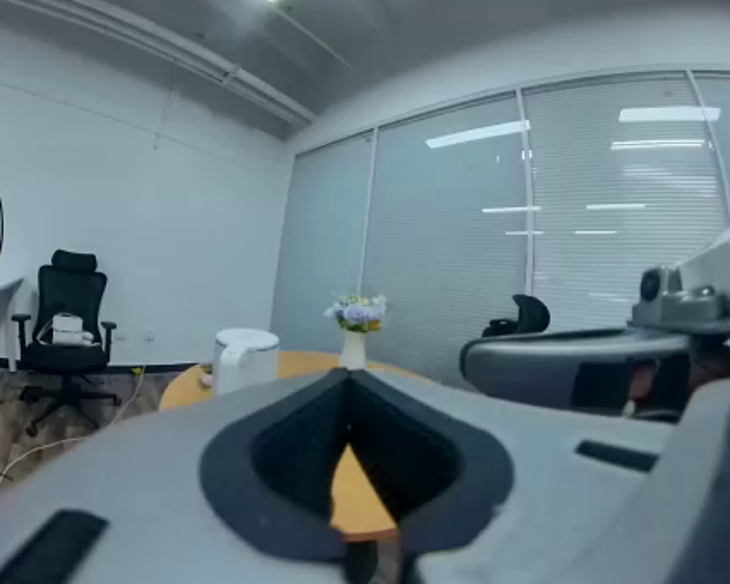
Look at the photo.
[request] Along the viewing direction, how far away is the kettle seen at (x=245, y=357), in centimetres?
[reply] Estimated at 44.0 cm.
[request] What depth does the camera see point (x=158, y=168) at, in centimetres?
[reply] Its depth is about 166.1 cm.
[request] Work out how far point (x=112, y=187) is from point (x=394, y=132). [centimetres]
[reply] Approximately 233.2 cm.
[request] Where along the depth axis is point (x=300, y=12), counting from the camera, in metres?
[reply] 1.591 m.
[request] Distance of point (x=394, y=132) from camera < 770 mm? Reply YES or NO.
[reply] NO
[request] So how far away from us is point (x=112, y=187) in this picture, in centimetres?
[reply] 140.2 cm from the camera.
